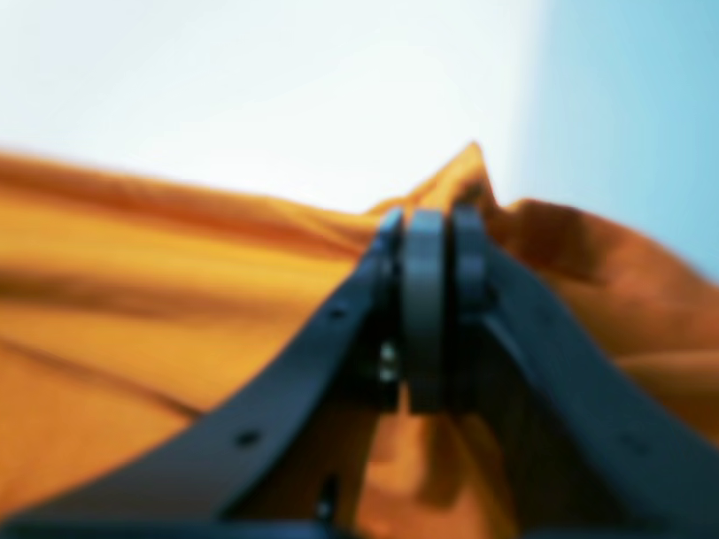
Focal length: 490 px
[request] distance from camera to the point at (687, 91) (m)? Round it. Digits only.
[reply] 0.15
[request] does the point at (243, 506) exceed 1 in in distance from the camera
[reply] Yes
